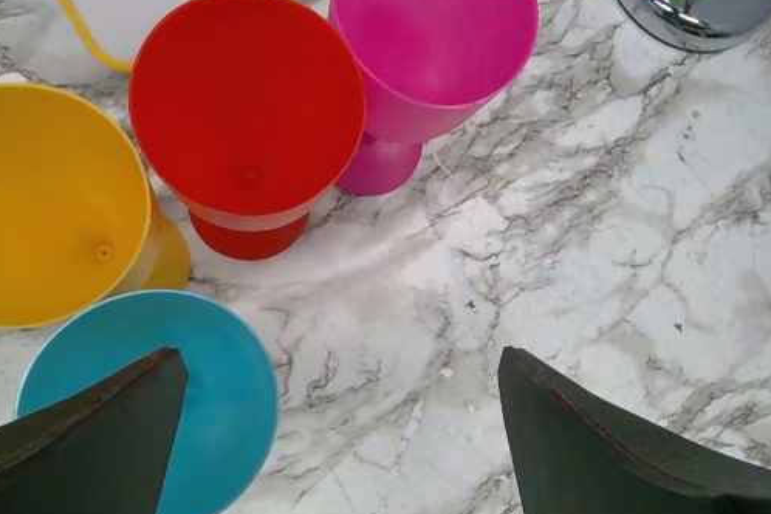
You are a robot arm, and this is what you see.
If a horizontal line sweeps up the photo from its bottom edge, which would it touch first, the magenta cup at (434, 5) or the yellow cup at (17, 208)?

the yellow cup

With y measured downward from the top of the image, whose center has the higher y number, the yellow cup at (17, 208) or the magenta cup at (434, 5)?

the yellow cup

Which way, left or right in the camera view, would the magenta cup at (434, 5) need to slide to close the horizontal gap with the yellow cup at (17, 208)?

left

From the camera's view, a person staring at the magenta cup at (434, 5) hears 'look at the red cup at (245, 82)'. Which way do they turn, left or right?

left

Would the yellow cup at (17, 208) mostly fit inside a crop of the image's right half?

no

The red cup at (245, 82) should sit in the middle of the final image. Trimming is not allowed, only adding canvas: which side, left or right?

left

